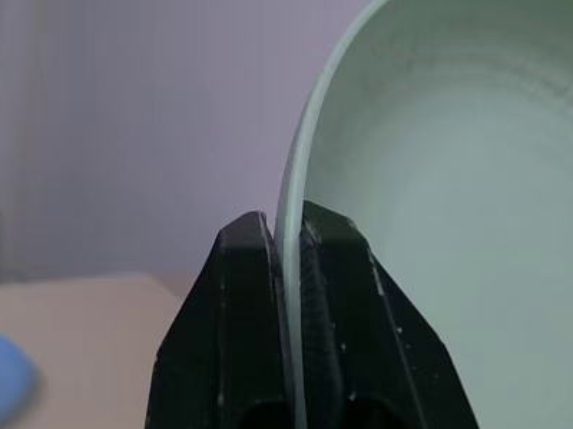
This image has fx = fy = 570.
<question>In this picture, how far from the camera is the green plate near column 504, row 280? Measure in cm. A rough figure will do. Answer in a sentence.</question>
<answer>The camera sees the green plate near column 504, row 280 at a depth of 14 cm.</answer>
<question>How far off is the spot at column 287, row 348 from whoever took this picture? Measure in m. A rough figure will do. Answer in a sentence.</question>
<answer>The estimated depth of the spot at column 287, row 348 from the camera is 0.07 m.</answer>
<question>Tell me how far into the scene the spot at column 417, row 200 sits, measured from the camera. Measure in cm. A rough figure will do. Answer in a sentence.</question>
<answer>The distance between the lens and the spot at column 417, row 200 is 14 cm.</answer>
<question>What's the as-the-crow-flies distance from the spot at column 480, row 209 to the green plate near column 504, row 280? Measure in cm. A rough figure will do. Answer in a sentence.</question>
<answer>Measured point to point, the spot at column 480, row 209 and the green plate near column 504, row 280 are 2 cm apart.</answer>
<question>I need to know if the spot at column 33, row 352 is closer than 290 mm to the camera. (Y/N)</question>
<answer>N</answer>
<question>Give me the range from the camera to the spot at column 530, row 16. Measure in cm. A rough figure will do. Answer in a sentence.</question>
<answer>The z-distance from the camera to the spot at column 530, row 16 is 15 cm.</answer>
